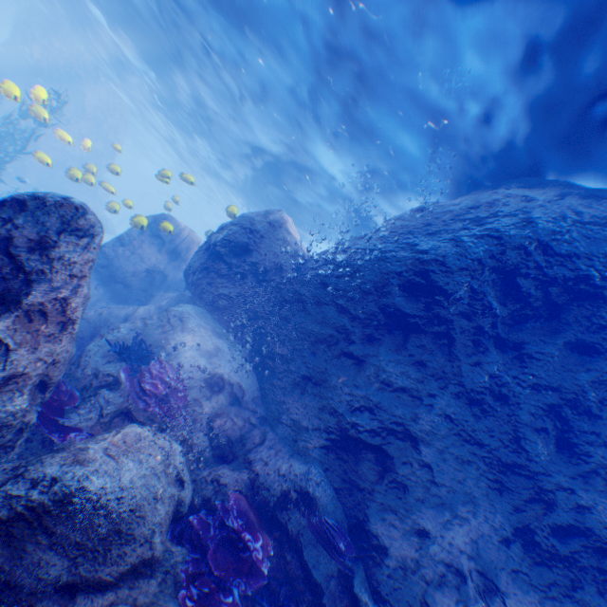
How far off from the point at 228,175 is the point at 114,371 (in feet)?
76.5

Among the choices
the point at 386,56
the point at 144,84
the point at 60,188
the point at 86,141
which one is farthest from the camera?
the point at 60,188

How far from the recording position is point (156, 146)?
36.5 metres

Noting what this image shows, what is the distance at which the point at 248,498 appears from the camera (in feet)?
16.1

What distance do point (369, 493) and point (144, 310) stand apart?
24.7 feet

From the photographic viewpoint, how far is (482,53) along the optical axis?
20.5ft

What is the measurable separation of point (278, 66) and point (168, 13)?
6726 millimetres

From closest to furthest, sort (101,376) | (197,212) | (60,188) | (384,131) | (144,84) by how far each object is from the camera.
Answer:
1. (101,376)
2. (384,131)
3. (144,84)
4. (60,188)
5. (197,212)

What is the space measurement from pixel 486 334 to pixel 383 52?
7.38 metres

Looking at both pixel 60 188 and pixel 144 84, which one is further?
pixel 60 188

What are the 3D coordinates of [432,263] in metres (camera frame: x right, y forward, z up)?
(2.76, 6.51, 0.86)

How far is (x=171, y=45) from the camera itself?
15070 mm

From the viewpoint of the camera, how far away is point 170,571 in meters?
3.79

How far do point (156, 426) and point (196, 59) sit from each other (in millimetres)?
16540

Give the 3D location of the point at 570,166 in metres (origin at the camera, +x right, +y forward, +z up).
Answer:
(5.94, 6.75, 3.05)

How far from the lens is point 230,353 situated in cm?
766

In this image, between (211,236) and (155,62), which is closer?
(211,236)

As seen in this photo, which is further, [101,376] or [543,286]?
[543,286]

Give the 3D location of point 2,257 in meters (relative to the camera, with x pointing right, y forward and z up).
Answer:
(-3.55, 3.58, 0.54)

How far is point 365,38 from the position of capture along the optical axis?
7.76 metres

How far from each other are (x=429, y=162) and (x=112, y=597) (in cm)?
1142

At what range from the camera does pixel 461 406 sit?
20.0ft

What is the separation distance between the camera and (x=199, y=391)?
6418mm
